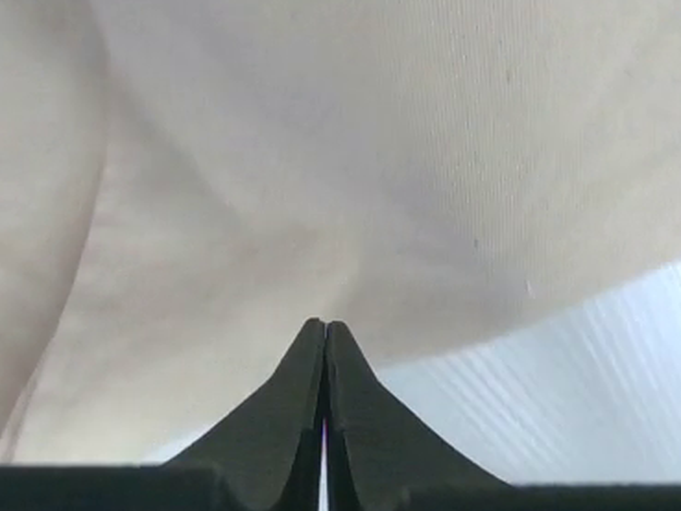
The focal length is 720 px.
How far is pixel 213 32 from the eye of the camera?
0.554 feet

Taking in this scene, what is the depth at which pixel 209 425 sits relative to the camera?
0.234m

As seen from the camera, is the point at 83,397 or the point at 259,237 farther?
the point at 83,397

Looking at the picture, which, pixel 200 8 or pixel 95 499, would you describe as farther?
pixel 200 8

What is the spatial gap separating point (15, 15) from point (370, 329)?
125 mm

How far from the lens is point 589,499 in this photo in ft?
0.110

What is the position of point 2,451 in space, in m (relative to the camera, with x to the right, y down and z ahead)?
(-0.112, 0.065, 0.235)

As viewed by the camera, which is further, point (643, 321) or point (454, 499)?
point (643, 321)

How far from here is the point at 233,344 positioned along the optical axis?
8.53 inches

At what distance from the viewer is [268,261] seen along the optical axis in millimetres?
203

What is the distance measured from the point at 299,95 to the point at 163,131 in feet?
0.119

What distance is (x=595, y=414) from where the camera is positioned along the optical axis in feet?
0.853

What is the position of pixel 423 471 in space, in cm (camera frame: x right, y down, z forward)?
(0.9, 2.3, 7.8)

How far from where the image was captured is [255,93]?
176 millimetres

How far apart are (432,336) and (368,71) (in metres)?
0.086

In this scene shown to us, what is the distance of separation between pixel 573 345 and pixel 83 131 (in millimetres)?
166

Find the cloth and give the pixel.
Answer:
[465,74]

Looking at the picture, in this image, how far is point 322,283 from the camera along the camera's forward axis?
0.677ft
